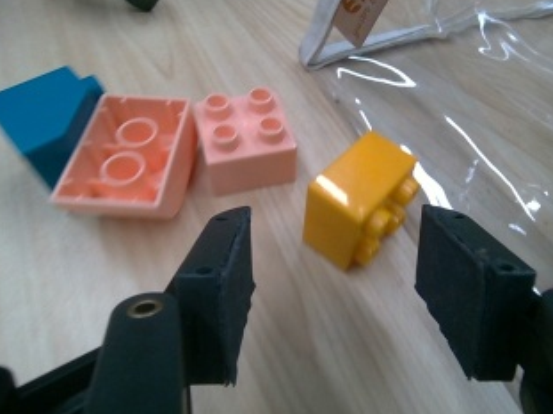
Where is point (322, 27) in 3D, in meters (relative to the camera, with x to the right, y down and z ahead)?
(0.021, -0.081, 0.173)

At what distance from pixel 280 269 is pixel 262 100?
0.065m

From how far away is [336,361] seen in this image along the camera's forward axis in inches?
4.42

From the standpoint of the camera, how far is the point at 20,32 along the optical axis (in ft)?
0.668

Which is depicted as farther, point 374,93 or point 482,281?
point 374,93

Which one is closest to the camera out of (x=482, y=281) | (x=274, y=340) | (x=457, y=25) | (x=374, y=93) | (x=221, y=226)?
(x=482, y=281)

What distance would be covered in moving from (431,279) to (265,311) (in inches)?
2.12

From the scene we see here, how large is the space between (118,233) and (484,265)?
11.6 cm

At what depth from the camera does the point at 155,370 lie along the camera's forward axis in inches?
2.01

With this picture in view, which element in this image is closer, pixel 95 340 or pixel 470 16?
pixel 95 340

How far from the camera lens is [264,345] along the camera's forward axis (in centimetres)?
11.5

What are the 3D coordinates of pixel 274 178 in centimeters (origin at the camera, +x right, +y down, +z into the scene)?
(0.0, -1.1, 14.4)

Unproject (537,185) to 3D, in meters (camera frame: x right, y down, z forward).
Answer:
(0.106, -0.009, 0.149)

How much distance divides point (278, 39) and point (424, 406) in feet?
0.594

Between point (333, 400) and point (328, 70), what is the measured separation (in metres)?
0.147

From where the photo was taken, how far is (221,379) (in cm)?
7.1

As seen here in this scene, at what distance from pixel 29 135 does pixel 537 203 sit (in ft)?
0.585

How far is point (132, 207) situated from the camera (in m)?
0.115

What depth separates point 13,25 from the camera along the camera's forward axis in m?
0.207

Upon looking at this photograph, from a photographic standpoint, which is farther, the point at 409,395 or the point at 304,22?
the point at 304,22

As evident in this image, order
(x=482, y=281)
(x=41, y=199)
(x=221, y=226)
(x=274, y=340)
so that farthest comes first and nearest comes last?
1. (x=41, y=199)
2. (x=274, y=340)
3. (x=221, y=226)
4. (x=482, y=281)

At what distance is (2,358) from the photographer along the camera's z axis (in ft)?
0.375

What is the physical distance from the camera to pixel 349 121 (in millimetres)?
169
